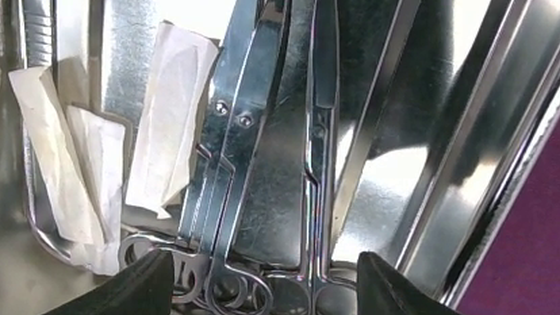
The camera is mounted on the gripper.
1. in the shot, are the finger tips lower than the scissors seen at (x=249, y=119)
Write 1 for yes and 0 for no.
1.
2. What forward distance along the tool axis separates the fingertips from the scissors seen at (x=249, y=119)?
Around 4.6cm forward.
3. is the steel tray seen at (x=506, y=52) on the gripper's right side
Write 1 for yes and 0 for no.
1
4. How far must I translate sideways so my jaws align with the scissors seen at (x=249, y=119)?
That's 0.5cm to the left.
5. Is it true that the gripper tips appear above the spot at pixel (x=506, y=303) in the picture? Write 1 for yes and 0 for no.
1.
